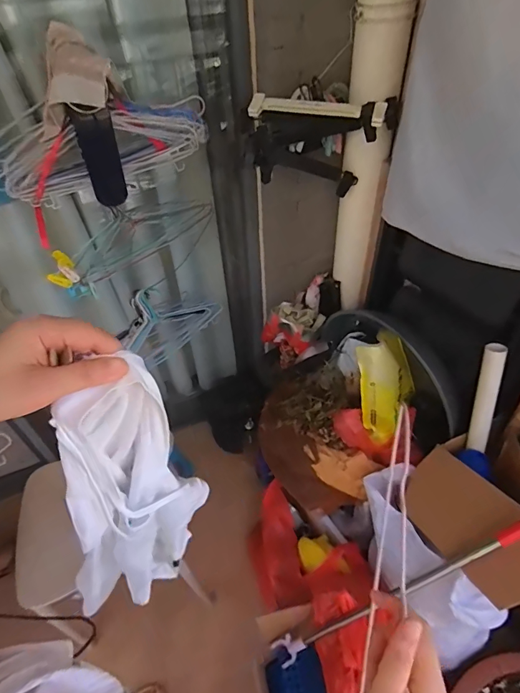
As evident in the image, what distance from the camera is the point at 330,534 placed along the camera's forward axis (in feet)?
3.485

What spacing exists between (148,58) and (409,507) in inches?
84.59

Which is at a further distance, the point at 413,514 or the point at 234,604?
the point at 234,604

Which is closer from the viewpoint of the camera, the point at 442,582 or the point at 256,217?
the point at 442,582

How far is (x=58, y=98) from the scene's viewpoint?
69.2cm

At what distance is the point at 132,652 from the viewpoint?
1.119 meters

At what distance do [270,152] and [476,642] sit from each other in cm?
108.7

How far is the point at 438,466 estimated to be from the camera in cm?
86.6

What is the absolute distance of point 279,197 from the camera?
106.7 centimetres

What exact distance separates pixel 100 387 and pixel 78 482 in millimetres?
133

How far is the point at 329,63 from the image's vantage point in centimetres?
83.2

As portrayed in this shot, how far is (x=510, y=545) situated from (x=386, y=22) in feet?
3.141

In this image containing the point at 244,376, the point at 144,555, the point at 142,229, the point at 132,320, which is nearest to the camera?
the point at 144,555

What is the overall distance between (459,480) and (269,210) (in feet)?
2.602

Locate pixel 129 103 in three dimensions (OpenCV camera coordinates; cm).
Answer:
(-25.2, -47.0, 78.5)

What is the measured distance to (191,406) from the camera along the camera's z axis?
5.167 feet

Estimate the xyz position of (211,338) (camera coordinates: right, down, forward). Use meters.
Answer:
(-0.182, -0.029, 1.509)

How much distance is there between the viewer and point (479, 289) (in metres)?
0.921

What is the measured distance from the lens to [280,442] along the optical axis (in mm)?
1056

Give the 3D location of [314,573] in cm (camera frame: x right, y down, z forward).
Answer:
(12.8, 53.0, 95.0)

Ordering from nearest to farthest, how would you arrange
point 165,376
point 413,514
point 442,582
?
point 442,582, point 413,514, point 165,376

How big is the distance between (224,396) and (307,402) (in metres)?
0.560

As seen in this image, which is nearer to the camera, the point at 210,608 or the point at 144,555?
the point at 144,555
